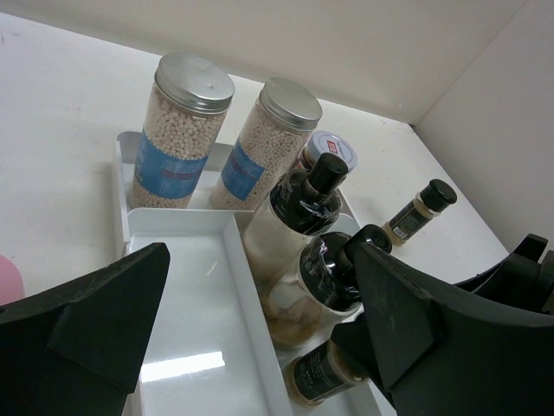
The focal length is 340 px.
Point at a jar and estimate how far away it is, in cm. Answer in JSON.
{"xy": [191, 95], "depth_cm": 23.4}
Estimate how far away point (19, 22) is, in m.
0.44
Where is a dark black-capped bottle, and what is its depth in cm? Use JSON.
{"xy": [300, 207], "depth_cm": 26.7}
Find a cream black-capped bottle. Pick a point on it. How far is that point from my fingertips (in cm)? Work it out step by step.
Where the fingertips would meet: at (259, 250), depth ≈ 14.9 cm
Cream black-capped bottle: at (437, 197), depth ≈ 42.3 cm
Forward = object depth − fingertip depth = 42.3 − 14.9 = 27.4 cm
Right of the fingertips ≈ 21.5 cm
Down from the fingertips ≈ -3.6 cm
Straight-line distance = √(forward² + right² + down²) = √(27.4² + 21.5² + (-3.6)²) = 35.0 cm
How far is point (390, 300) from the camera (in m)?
0.10
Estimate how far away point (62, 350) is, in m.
0.08
